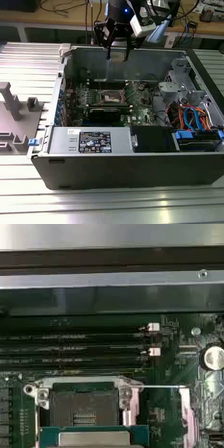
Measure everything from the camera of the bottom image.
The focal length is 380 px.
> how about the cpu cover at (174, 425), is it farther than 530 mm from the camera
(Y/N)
N
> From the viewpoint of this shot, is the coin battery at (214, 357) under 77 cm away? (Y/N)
Y
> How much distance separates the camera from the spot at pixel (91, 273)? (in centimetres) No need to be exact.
It's roughly 19 cm from the lens.
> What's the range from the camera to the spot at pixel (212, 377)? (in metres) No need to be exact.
Depth: 0.34 m.
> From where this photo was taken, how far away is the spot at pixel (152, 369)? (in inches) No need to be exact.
13 in or so.
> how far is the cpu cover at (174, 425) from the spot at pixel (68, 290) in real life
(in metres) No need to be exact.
Around 0.16 m.
